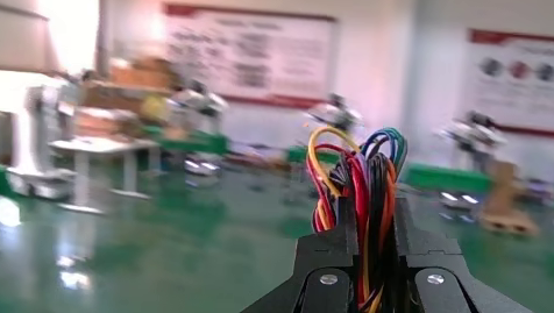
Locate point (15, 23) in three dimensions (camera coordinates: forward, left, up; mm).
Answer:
(7362, 3416, 1724)

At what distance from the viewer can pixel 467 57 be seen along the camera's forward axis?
6.745 meters

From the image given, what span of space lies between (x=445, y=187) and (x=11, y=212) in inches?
174.73

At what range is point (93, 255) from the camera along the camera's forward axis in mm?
4033

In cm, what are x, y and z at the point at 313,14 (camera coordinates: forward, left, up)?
(730.9, -53.6, 196.8)

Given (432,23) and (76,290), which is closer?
(76,290)

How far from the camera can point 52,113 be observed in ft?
18.905

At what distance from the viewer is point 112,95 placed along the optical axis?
7.225 metres

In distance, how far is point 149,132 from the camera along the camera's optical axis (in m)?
6.929

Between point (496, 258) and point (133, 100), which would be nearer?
point (496, 258)

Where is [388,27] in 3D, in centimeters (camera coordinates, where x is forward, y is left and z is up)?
(702.5, -153.7, 176.1)

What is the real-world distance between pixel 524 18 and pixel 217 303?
5.579m

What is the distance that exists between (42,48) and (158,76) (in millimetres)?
1662

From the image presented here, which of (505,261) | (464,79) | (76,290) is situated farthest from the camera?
(464,79)

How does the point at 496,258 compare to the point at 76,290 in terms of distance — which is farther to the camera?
the point at 496,258

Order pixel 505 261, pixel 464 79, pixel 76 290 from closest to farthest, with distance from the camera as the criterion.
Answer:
pixel 76 290 → pixel 505 261 → pixel 464 79

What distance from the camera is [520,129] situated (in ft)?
21.569

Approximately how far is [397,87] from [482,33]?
1.322m

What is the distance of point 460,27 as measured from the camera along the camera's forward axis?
22.145 feet

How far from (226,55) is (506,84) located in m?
3.979

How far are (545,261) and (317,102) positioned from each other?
3924 mm

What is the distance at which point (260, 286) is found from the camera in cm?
358.8

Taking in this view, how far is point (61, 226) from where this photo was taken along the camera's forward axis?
475.5 centimetres
